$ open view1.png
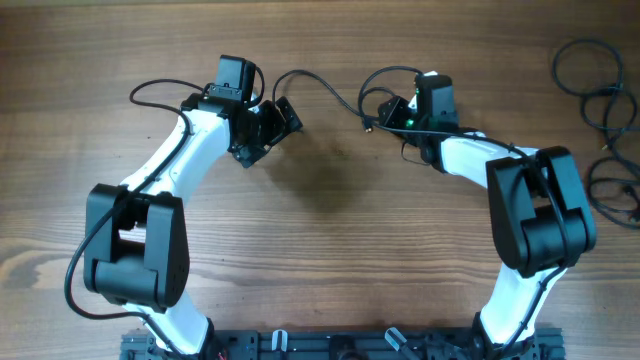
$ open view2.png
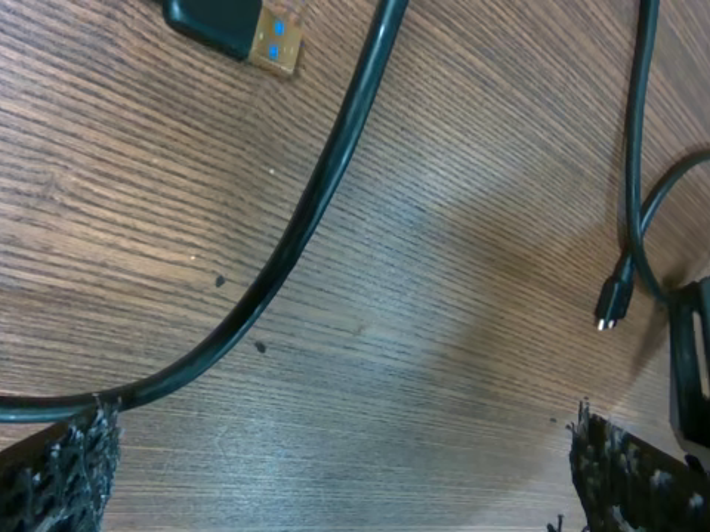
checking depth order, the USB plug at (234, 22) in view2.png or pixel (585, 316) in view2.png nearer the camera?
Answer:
the USB plug at (234, 22) in view2.png
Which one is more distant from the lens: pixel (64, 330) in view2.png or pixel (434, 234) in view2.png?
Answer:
pixel (434, 234) in view2.png
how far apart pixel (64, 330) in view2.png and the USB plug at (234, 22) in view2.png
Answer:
9.0 cm
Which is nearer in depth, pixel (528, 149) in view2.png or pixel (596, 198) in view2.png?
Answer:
pixel (528, 149) in view2.png
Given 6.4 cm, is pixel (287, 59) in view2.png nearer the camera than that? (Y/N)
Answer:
N
